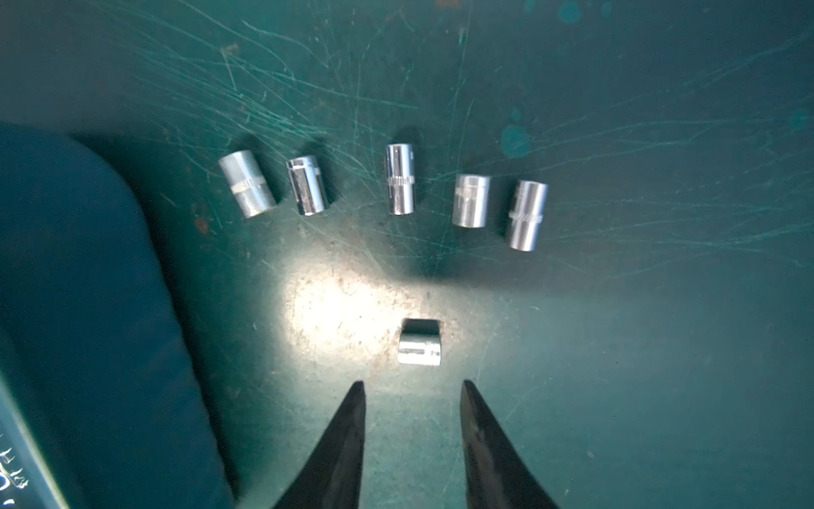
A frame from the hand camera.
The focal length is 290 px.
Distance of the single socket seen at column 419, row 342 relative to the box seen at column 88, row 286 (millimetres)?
Straight line: 118 millimetres.
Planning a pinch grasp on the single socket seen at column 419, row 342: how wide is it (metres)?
About 0.019 metres, judging by the image.
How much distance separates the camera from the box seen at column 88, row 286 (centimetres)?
9.2 centimetres, roughly.
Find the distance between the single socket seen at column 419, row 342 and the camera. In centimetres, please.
Depth: 12.8 centimetres.
